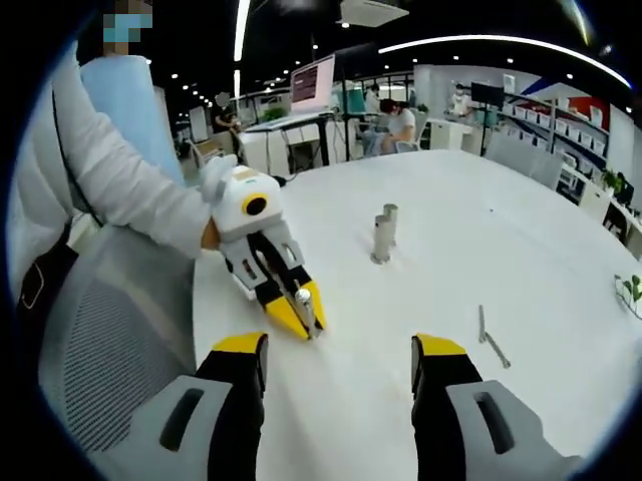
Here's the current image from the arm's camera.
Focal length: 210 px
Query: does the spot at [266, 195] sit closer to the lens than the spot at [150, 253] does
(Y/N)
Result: Y.
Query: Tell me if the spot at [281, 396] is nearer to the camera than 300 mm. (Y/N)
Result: Y.
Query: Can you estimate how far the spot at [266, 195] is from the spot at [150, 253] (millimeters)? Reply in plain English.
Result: It comes to 218 mm.
